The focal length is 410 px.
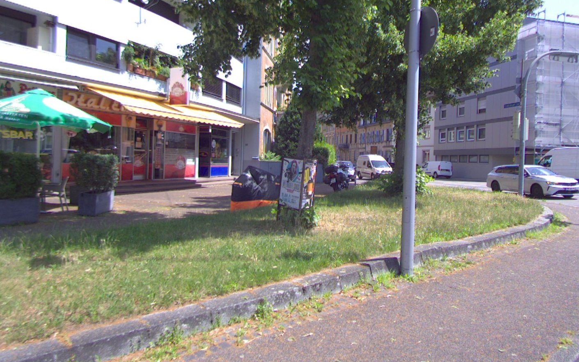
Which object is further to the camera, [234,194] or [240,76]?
[240,76]

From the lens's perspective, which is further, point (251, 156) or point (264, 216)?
point (251, 156)

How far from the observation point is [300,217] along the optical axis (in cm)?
710

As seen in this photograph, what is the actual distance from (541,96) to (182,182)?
35.0 metres

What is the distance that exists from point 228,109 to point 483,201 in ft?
50.8

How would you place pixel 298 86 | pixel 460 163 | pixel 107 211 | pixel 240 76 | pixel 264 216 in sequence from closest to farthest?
pixel 298 86 < pixel 264 216 < pixel 107 211 < pixel 240 76 < pixel 460 163

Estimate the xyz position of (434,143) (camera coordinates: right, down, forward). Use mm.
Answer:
(18349, -4589, 50877)

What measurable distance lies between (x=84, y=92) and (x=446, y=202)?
1230cm

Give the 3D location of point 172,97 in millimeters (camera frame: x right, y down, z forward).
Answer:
(-4570, -3159, 15932)

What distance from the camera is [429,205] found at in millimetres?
10159

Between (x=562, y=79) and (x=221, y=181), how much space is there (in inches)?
1253

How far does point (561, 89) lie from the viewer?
3475cm

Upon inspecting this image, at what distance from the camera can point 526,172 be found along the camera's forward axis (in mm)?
16071

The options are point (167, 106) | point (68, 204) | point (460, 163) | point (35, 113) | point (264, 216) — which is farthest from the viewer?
point (460, 163)

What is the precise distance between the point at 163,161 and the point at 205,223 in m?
11.8

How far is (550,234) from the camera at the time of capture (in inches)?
302

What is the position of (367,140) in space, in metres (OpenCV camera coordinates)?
(13.94, -6.93, 72.35)

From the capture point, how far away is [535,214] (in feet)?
29.3

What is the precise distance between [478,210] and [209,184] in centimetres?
1345

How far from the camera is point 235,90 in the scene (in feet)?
79.2

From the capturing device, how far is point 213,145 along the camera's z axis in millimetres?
21721

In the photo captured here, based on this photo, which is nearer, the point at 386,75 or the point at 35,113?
the point at 35,113

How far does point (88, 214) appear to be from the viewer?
9.27 metres
